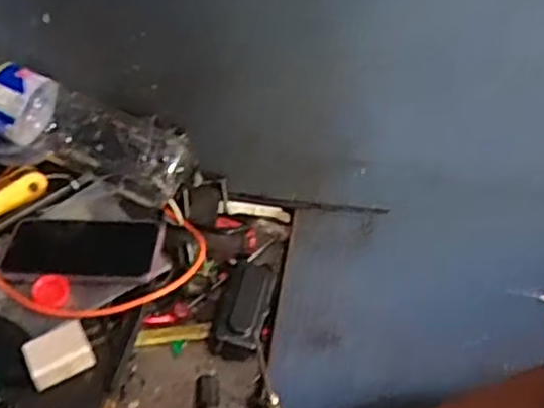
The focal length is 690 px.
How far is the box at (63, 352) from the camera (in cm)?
57.8
